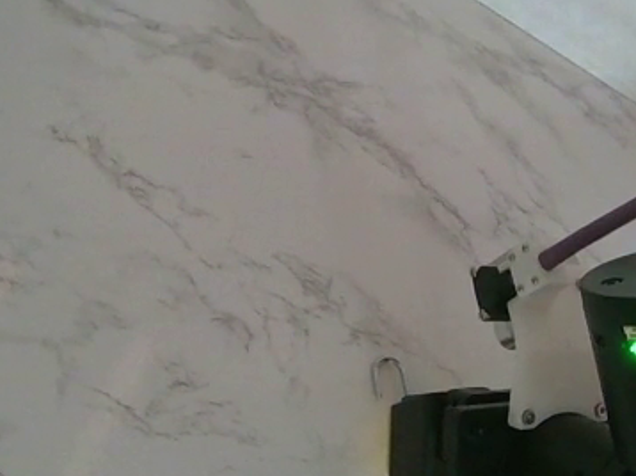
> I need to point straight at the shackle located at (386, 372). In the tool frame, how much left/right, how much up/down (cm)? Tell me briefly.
You'd move 3.2 cm to the right and 19.2 cm down.
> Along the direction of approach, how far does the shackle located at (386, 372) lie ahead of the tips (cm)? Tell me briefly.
That'd be 23.2 cm.
